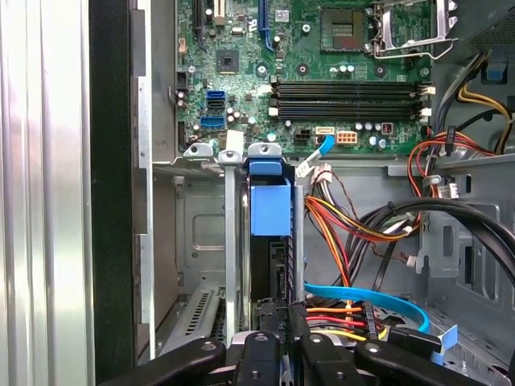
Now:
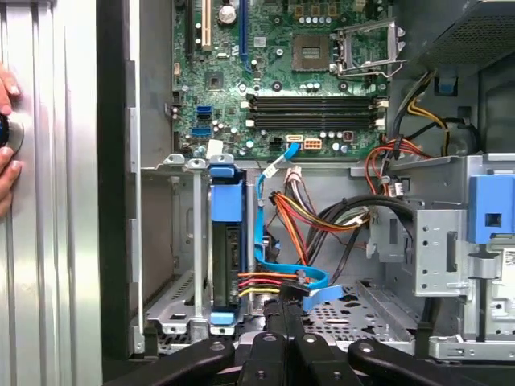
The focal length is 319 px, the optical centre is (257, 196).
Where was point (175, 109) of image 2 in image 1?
[180, 94]
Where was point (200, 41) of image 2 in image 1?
[212, 12]
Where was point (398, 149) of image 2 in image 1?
[453, 143]
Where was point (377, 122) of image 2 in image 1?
[423, 112]
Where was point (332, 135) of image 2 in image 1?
[370, 127]
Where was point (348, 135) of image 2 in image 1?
[386, 127]
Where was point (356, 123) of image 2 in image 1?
[396, 113]
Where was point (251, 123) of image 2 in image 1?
[275, 112]
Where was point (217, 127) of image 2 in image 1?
[232, 116]
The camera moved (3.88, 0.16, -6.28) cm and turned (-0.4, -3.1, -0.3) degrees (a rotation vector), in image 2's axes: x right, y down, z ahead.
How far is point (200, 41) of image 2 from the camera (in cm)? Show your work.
Same point in image 1: (212, 12)
Lens distortion: small
Without the rotation = (212, 12) rotated by (0.4, 3.1, 0.3) degrees = (230, 10)
Shift in y = 10 − 41 = -31 px
Pixels from centre = 10 − 196 = -186 px
Depth = (focal length × move down − pixels from centre × move ahead) ÷ shift = (319 × 0.16 − (-186) × (-6.28)) ÷ (-31) = (51.04 − 1168.08) ÷ (-31) = -1117.04 ÷ (-31) = 36.0 cm
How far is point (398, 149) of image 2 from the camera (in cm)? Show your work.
Same point in image 1: (453, 143)
Lens distortion: small
Without the rotation = (453, 143) rotated by (0.4, 3.1, 0.3) degrees = (478, 140)
Shift in x = 478 − 398 = 80 px
Pixels from centre = 478 − 257 = 221 px
Depth = (focal length × move right − pixels from centre × move ahead) ÷ shift = (319 × 3.88 − 221 × (-6.28)) ÷ 80 = (1237.72 − (-1387.88)) ÷ 80 = 2625.6 ÷ 80 = 32.8 cm
